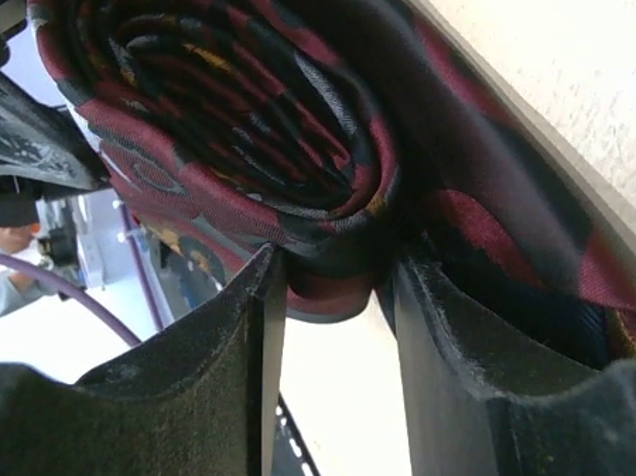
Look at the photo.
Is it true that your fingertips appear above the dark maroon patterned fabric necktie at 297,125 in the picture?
no
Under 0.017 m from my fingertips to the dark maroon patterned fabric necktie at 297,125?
no
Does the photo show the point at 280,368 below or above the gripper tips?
below
